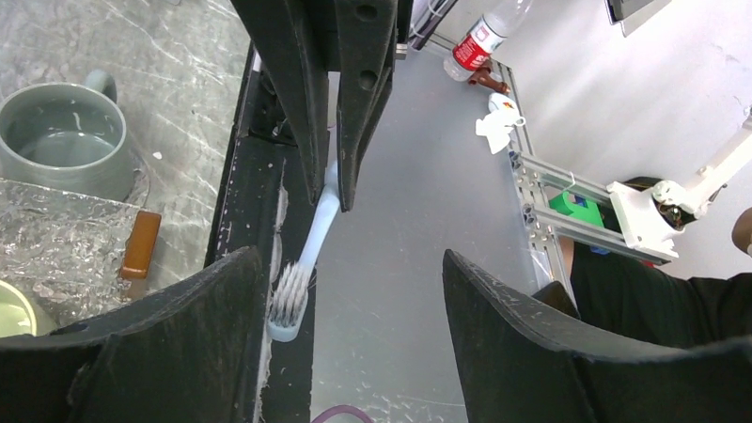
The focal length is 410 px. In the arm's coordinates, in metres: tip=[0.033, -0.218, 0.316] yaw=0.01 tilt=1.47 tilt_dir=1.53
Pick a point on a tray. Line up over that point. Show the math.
Tray: at (54, 245)
Spot straight below the gripper: (213, 385)
Gap right in the image ≈ -0.164 m
Gap up in the image ≈ 0.105 m
Image right, in the arm's axes = (cos(yaw), sin(yaw)) = (cos(0.01), sin(0.01)) = (1.000, 0.010)
Image up, in the arm's axes = (-sin(yaw), cos(yaw)) = (-0.010, 1.000)
Move = gap right × image right + gap up × image up = -0.164 × (1.000, 0.010) + 0.105 × (-0.010, 1.000) = (-0.165, 0.103) m
Goal = tip + move = (0.033, -0.218) + (-0.165, 0.103) = (-0.132, -0.115) m
Length of the move = √((-0.165)² + 0.103²) = 0.195 m
Lined up already (within 0.02 m)? 0.195 ≥ 0.02, so no
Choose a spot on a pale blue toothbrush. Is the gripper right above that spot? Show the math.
Pale blue toothbrush: at (315, 228)
Spot straight below the gripper: (213, 385)
Gap right in the image ≈ -0.005 m (as if seen from straight overhead; perspective puts the point's pixel right of the landing spot)
Gap up in the image ≈ 0.027 m
Image right, in the arm's axes = (cos(yaw), sin(yaw)) = (cos(0.01), sin(0.01)) = (1.000, 0.010)
Image up, in the arm's axes = (-sin(yaw), cos(yaw)) = (-0.010, 1.000)
Move = gap right × image right + gap up × image up = -0.005 × (1.000, 0.010) + 0.027 × (-0.010, 1.000) = (-0.005, 0.027) m
Goal = tip + move = (0.033, -0.218) + (-0.005, 0.027) = (0.028, -0.191) m
Length of the move = √((-0.005)² + 0.027²) = 0.027 m
Lined up (within 0.02 m)? 0.027 ≥ 0.02, so no
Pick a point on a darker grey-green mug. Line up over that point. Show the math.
Darker grey-green mug: at (63, 138)
Spot straight below the gripper: (213, 385)
Gap right in the image ≈ -0.194 m
Gap up in the image ≈ 0.214 m
Image right, in the arm's axes = (cos(yaw), sin(yaw)) = (cos(0.01), sin(0.01)) = (1.000, 0.010)
Image up, in the arm's axes = (-sin(yaw), cos(yaw)) = (-0.010, 1.000)
Move = gap right × image right + gap up × image up = -0.194 × (1.000, 0.010) + 0.214 × (-0.010, 1.000) = (-0.196, 0.212) m
Goal = tip + move = (0.033, -0.218) + (-0.196, 0.212) = (-0.163, -0.006) m
Length of the move = √((-0.196)² + 0.212²) = 0.289 m
Lined up already (within 0.02 m)? 0.289 ≥ 0.02, so no
